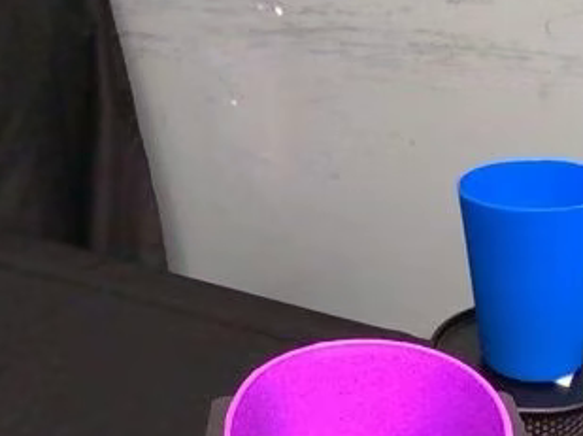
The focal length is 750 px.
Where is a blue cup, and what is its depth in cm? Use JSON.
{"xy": [538, 216], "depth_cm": 27.9}
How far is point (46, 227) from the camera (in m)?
0.940
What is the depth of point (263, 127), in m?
0.917
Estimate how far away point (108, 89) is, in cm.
97.2
